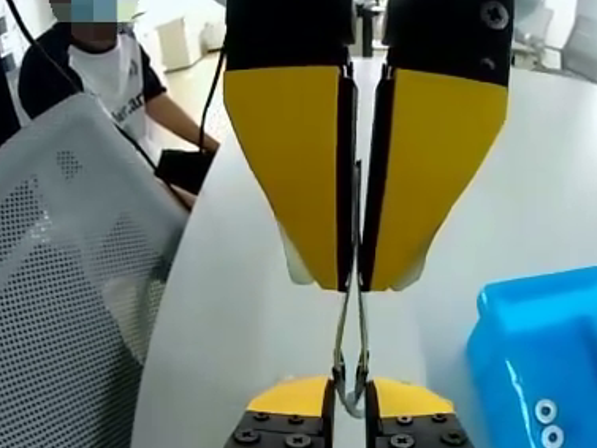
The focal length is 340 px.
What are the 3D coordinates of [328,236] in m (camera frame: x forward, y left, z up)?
(0.066, -0.006, -0.002)

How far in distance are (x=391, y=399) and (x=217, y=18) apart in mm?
4608

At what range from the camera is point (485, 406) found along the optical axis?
14.4 cm

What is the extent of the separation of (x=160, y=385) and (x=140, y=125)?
0.737 meters

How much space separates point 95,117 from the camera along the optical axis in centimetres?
23.4

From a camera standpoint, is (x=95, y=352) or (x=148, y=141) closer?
(x=95, y=352)

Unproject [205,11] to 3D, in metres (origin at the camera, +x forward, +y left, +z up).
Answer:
(3.522, 1.292, 2.650)

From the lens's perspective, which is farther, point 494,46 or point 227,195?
point 227,195

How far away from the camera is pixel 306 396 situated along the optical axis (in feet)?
0.304

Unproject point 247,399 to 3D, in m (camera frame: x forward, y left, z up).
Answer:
(0.175, 0.033, -0.101)

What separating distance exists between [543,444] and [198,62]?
446.4 cm

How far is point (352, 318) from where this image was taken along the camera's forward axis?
0.209 metres

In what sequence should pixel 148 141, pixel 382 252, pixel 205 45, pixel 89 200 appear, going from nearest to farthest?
pixel 382 252, pixel 89 200, pixel 148 141, pixel 205 45

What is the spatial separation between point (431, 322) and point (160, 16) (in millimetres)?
4516

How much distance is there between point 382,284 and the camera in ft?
0.230

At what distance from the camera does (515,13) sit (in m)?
0.044

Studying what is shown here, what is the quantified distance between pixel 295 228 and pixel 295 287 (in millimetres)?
174

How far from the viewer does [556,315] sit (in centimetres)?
16.2

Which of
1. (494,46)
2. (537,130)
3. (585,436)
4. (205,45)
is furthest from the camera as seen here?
(205,45)

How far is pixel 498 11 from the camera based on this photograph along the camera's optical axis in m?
0.041

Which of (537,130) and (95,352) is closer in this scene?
(95,352)

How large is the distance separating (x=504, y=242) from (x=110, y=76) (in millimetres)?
777

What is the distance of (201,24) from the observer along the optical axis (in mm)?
3661
